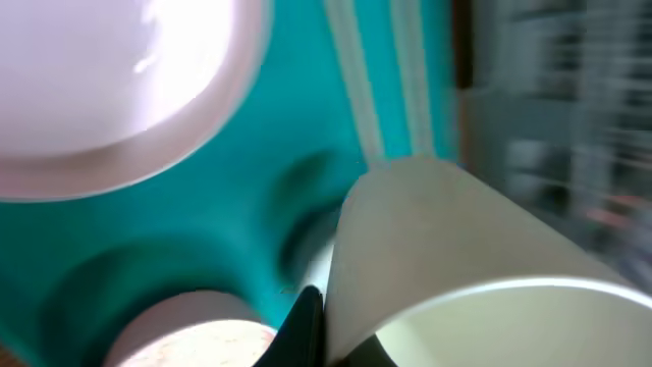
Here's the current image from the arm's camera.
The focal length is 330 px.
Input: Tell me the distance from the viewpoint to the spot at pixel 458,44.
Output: Somewhere near 25.4 centimeters.
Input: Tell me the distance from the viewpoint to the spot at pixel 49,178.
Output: Somewhere near 15.3 centimeters.
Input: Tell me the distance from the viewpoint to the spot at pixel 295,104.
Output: Somewhere near 21.3 centimeters.
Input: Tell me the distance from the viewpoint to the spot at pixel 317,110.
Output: Somewhere near 22.2 centimeters.
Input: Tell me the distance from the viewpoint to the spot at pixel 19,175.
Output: Somewhere near 14.8 centimeters.
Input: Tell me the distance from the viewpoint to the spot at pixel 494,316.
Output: Somewhere near 10.9 centimeters.
